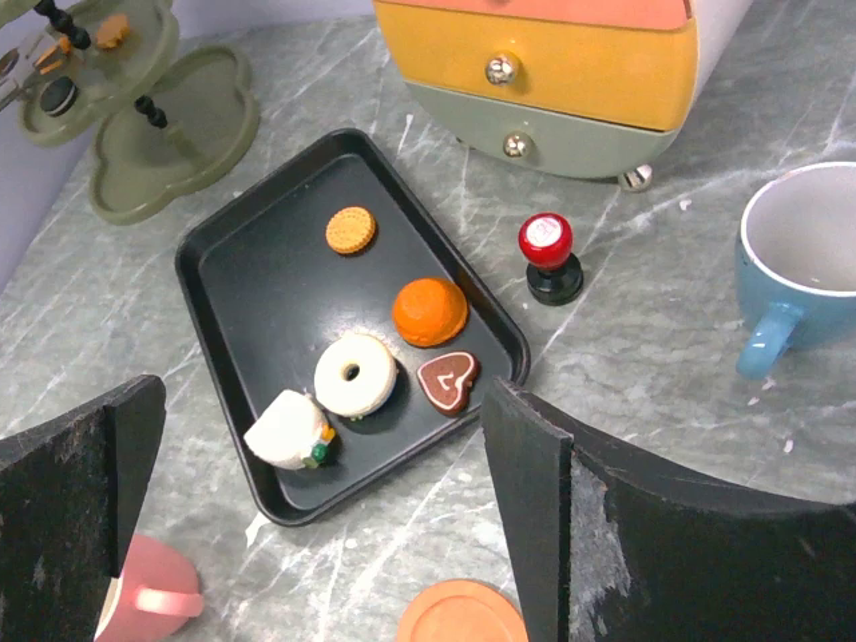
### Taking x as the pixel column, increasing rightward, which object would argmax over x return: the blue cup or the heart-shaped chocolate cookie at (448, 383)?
the blue cup

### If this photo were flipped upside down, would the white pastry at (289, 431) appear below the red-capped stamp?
no

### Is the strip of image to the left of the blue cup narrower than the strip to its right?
no

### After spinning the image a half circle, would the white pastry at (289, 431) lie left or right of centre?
right

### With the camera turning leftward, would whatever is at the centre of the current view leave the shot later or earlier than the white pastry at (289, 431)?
earlier

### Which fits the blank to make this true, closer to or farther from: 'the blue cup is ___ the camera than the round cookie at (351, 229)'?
closer to

